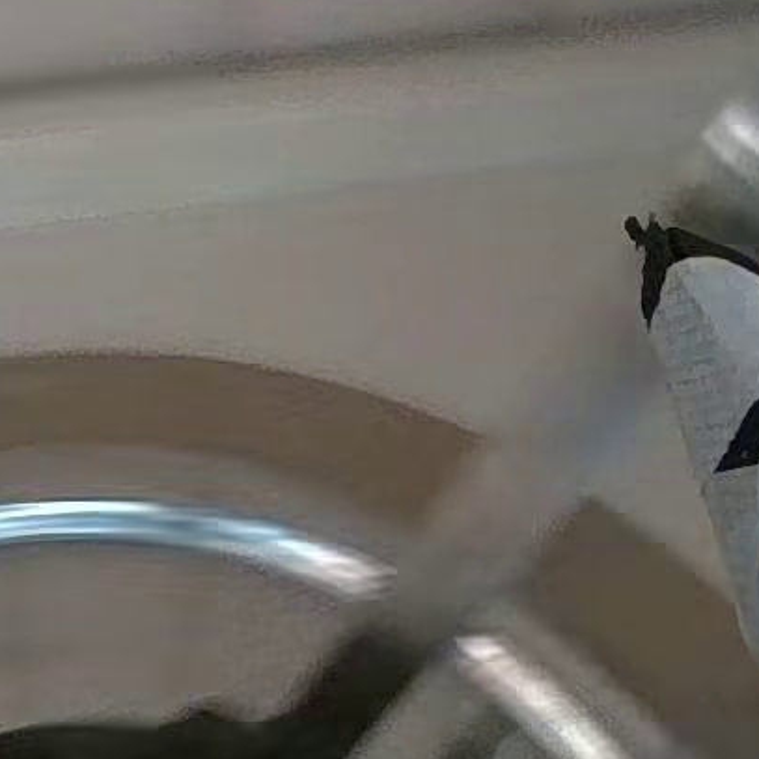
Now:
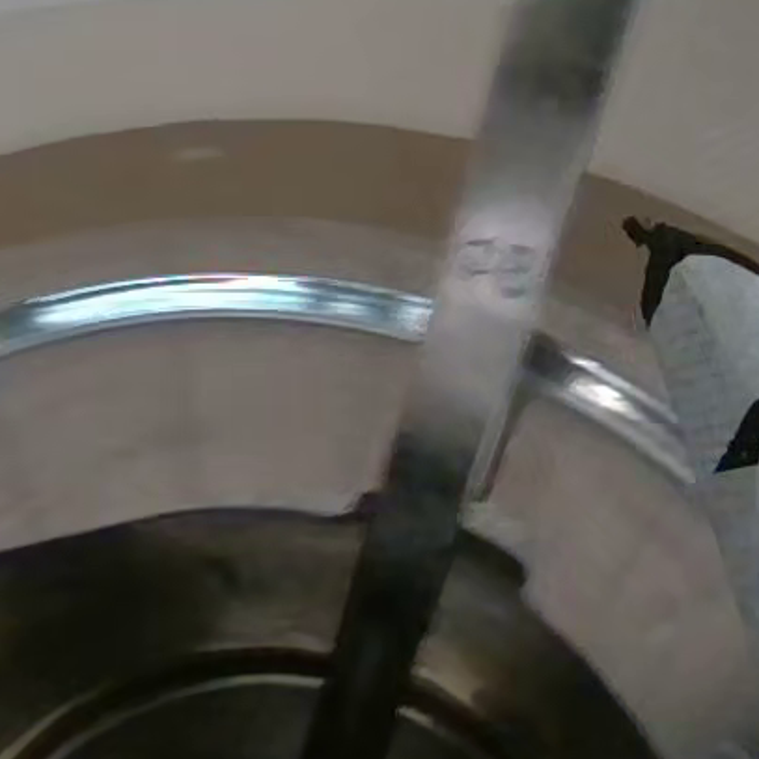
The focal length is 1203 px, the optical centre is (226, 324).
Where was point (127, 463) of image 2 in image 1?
out of view
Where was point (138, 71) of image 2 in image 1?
out of view
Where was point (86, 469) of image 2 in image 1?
out of view
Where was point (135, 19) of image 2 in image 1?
out of view
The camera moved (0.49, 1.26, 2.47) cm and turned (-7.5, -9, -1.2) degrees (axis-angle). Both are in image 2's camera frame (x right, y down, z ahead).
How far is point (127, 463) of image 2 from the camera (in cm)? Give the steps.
Same point in image 1: out of view, so can't triangulate
Estimated depth ≈ 21.2 cm
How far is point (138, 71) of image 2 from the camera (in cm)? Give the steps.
Same point in image 1: out of view, so can't triangulate
Estimated depth ≈ 26.4 cm
